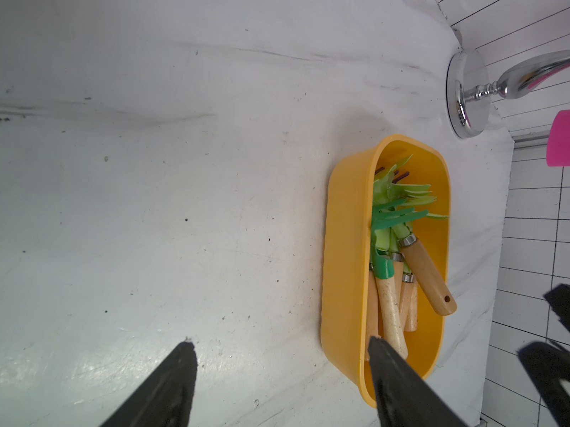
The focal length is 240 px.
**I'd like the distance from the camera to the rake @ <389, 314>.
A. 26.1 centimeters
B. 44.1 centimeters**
A

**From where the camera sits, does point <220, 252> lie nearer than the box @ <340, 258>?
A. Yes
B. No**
A

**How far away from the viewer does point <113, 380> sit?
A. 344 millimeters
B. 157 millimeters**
B

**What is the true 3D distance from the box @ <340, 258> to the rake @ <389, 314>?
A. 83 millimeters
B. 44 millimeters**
A

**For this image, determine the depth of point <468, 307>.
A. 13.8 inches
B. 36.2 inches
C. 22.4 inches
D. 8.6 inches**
C

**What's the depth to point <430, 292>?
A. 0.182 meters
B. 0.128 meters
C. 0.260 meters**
C

